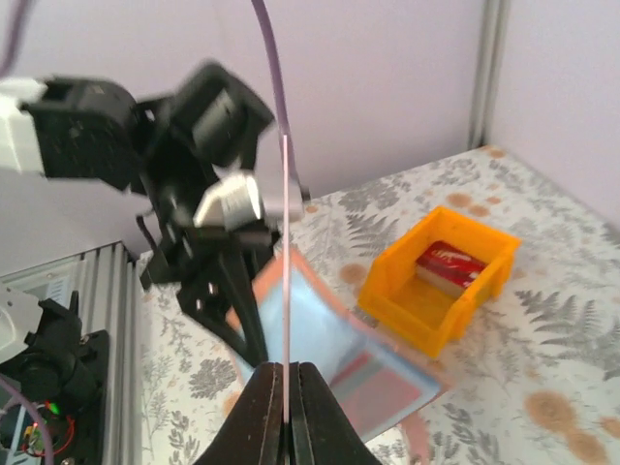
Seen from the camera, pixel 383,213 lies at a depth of 28.5 in.
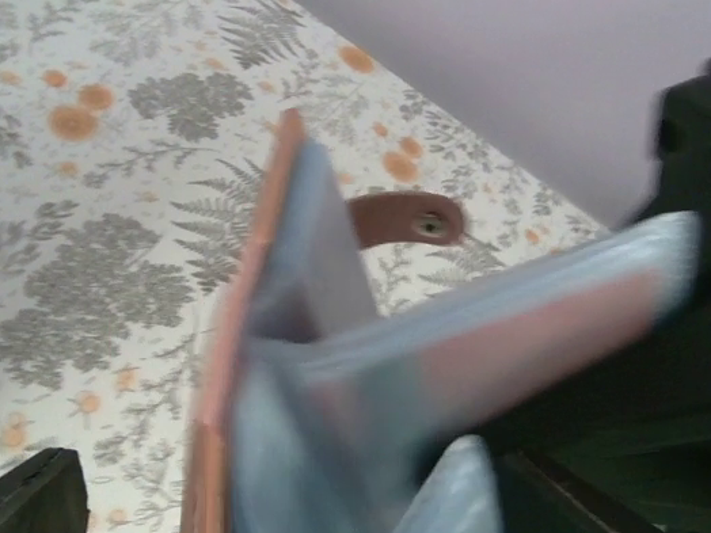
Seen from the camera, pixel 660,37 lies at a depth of 26.5 in.
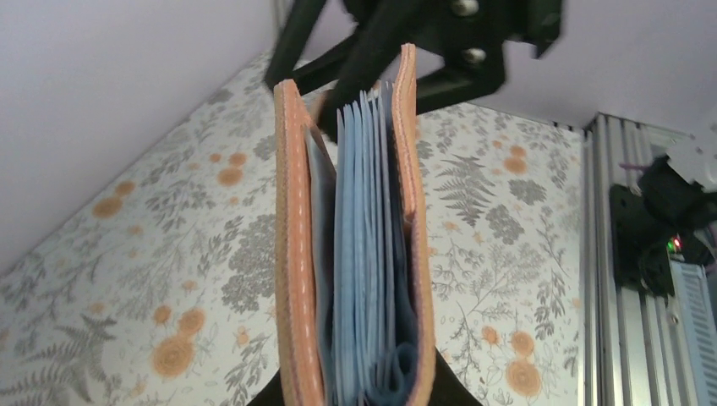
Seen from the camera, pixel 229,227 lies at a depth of 20.8 in.
